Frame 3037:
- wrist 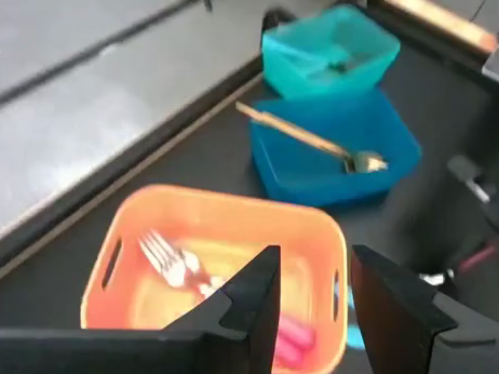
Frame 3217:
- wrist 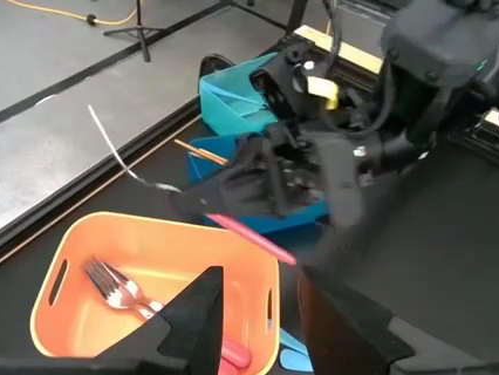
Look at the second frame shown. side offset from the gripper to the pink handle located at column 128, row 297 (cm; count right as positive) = -11.1
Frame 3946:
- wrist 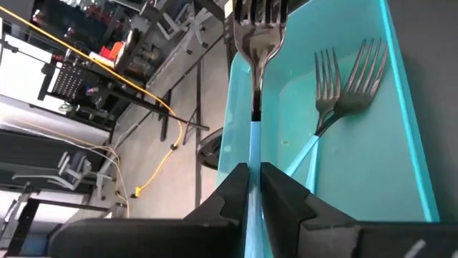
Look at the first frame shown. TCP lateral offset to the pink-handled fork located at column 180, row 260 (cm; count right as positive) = -11.2
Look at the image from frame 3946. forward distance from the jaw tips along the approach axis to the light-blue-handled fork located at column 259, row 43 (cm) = 1.2
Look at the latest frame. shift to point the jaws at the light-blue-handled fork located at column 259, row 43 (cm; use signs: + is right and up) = 0.2, 5.7
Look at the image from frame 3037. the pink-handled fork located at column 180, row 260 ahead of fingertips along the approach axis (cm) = 21.2
